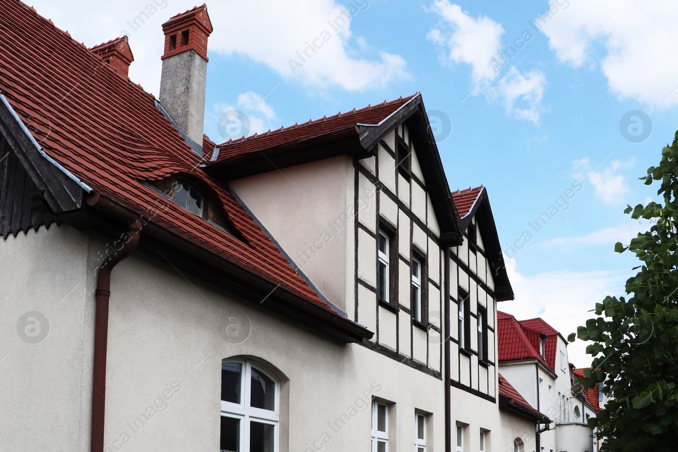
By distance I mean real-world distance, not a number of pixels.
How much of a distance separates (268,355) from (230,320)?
2.58ft

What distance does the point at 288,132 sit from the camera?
13.1 m

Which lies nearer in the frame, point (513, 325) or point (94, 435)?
point (94, 435)

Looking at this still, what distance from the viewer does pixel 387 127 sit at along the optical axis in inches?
457

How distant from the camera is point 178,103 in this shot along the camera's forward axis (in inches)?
498

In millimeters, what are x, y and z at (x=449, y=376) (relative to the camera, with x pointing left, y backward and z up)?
(-2074, -14304, -2828)

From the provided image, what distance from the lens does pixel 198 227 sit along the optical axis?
8.25 meters

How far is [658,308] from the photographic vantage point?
703 cm

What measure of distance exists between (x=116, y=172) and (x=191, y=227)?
3.19ft

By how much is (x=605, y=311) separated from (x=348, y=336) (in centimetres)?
363

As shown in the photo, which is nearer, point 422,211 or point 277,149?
point 277,149

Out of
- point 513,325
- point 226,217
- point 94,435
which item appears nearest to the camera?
point 94,435

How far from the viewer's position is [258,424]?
8.35 m

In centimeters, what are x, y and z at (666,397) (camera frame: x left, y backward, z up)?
(-295, -689, -154)

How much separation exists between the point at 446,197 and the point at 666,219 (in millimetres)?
6822

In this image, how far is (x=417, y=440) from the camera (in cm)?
1285

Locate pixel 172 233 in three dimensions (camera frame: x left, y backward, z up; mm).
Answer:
(1448, -6606, -63)

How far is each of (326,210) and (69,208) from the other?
5.19 m

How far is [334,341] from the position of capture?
997 cm

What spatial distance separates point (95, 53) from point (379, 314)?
7.25 meters

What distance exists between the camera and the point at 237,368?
8086 mm

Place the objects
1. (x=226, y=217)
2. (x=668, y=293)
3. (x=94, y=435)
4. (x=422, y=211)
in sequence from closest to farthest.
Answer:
1. (x=94, y=435)
2. (x=668, y=293)
3. (x=226, y=217)
4. (x=422, y=211)

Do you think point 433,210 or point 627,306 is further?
point 433,210
